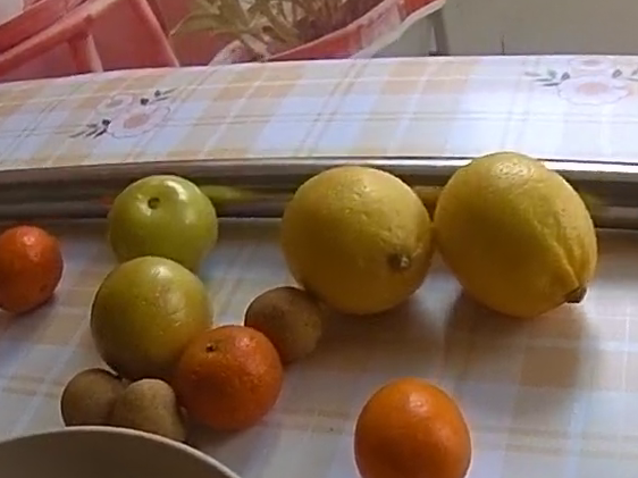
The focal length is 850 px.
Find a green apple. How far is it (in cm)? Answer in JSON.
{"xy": [161, 214], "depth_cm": 34.7}
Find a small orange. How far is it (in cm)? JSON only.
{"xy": [413, 449], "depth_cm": 25.0}
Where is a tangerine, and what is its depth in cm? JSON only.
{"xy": [23, 269], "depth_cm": 35.9}
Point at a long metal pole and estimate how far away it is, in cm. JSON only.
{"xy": [628, 198], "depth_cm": 32.4}
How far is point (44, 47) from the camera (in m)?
0.837
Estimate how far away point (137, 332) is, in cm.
30.3
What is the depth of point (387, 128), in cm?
43.4
